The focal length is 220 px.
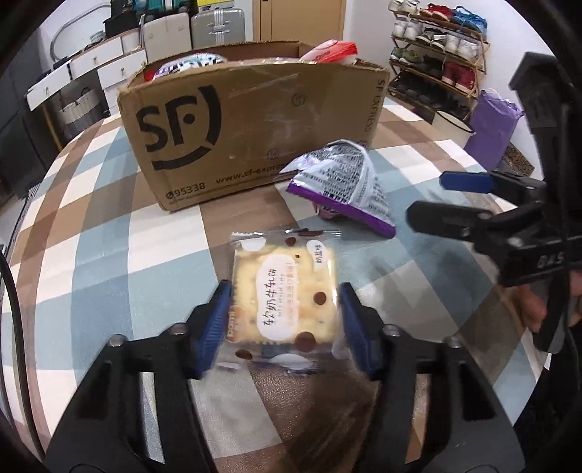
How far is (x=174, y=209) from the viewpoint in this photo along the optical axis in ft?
0.70

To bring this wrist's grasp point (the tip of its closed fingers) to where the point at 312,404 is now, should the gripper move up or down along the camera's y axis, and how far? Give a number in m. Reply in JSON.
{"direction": "down", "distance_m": 0.084}

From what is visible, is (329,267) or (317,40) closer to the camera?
(329,267)

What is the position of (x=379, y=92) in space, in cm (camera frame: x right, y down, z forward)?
(9.9, -14.3, 19.0)

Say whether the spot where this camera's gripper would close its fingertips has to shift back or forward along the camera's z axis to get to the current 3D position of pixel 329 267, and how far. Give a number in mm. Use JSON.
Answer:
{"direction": "back", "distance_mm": 24}

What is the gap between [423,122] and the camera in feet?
1.35

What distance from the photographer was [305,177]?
16.4 cm

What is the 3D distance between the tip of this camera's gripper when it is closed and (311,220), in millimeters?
96

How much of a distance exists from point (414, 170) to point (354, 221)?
0.532 ft

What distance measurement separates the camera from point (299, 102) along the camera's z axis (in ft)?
0.57

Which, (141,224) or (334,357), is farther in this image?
(141,224)

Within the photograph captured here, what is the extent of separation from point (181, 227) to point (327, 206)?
0.461 ft

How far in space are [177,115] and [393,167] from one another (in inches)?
10.64

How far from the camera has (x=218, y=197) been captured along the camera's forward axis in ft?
0.74

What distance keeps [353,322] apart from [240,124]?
0.17 m

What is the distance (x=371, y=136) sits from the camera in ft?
0.80

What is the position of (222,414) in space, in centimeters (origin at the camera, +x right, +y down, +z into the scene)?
(-4.3, 12.7, 10.8)

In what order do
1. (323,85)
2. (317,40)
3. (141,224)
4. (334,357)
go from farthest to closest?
(317,40) > (141,224) > (323,85) > (334,357)

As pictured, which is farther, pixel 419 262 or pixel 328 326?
pixel 419 262

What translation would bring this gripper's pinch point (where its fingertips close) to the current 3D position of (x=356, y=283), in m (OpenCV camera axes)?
(0.057, 0.010, 0.039)

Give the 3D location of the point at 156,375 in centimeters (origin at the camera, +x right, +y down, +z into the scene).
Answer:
(-3.7, 4.2, 4.6)

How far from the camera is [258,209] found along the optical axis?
0.22 meters

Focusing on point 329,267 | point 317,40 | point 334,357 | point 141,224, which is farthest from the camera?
point 317,40

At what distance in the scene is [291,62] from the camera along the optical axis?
142 millimetres

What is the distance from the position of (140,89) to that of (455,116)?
2.02 m

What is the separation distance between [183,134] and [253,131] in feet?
0.20

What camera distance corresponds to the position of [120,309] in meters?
0.15
